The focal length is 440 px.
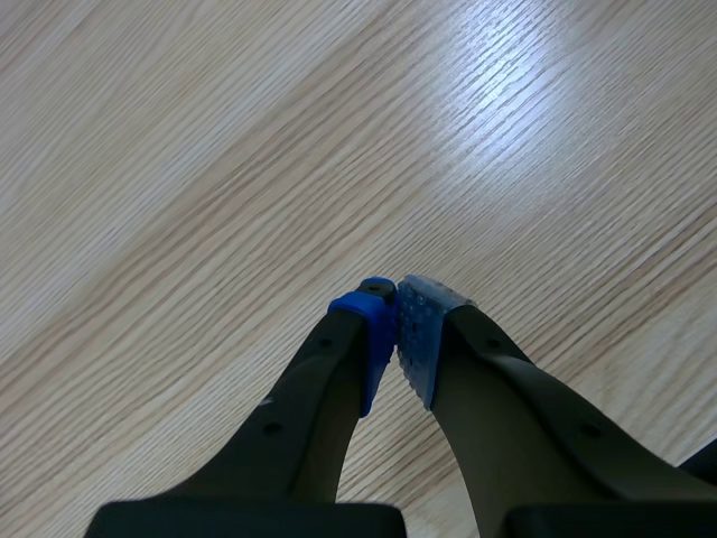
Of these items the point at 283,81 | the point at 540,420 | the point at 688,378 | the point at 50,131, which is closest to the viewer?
the point at 540,420

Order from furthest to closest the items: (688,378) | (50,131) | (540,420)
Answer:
(50,131) → (688,378) → (540,420)

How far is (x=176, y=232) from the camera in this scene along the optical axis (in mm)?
204

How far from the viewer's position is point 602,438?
0.202ft

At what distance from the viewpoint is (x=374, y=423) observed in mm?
163

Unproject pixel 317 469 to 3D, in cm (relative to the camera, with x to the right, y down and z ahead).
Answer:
(-0.7, 2.9, 6.7)

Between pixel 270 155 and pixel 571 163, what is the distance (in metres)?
0.123

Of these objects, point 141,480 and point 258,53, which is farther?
point 258,53

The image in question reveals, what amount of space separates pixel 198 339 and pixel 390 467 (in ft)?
0.317

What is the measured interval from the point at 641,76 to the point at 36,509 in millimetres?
309

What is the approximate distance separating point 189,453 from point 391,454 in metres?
0.086

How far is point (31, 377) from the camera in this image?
215mm

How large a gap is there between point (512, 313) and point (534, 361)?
0.018m

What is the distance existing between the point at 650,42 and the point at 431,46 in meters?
0.079

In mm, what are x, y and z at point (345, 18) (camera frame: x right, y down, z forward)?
(-7, -117, 197)

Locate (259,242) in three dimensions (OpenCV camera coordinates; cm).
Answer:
(-4.4, -1.5, 19.0)

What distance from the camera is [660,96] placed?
15.2cm

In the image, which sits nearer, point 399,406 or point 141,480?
point 399,406

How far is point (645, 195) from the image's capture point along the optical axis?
0.488ft

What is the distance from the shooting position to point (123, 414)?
0.195m

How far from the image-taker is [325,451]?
0.239 feet

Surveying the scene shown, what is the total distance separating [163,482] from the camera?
184 millimetres

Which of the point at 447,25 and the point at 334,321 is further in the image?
the point at 447,25
